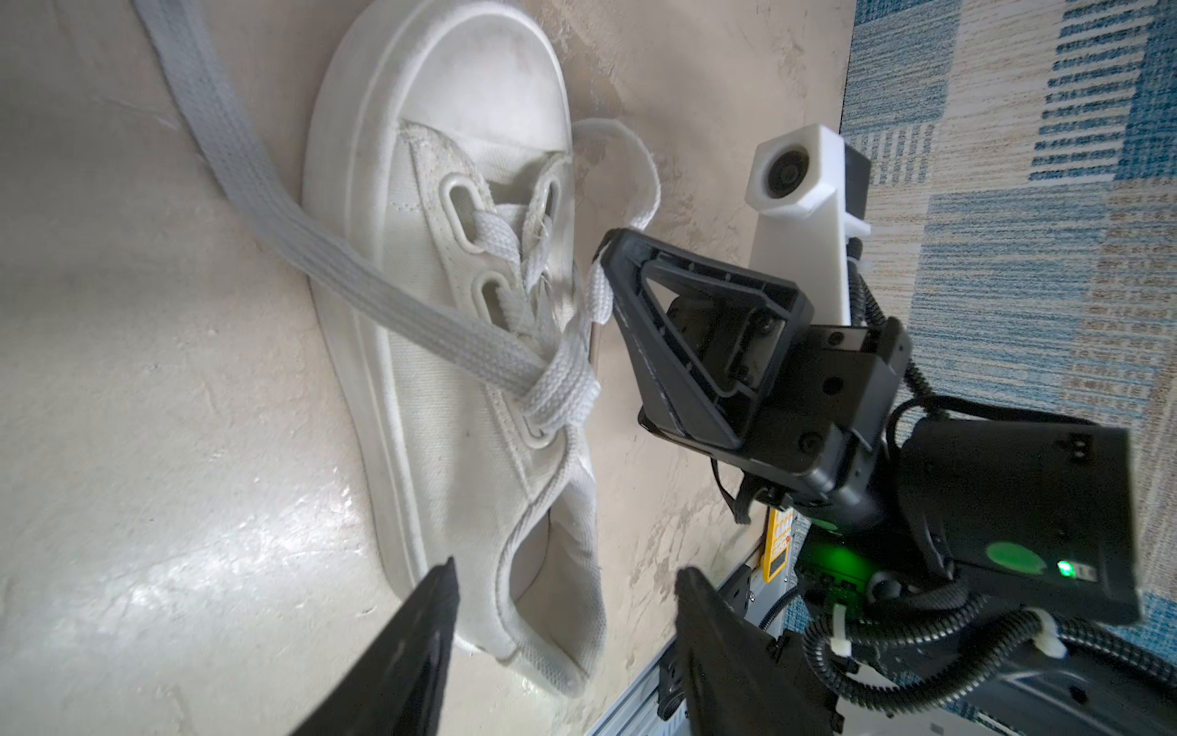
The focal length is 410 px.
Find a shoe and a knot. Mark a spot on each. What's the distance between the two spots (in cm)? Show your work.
Shoe: at (439, 146), depth: about 12.8 cm
Knot: at (558, 402), depth: about 11.9 cm
Difference in the image plane: about 8.2 cm
Depth difference = 12.8 - 11.9 = 0.9 cm
Straight-line distance = sqrt(difference in the image plane^2 + depth difference^2) = sqrt(8.2^2 + 0.9^2) = 8.2 cm
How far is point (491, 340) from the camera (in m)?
0.118
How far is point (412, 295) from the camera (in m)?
0.123
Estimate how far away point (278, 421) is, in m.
0.151
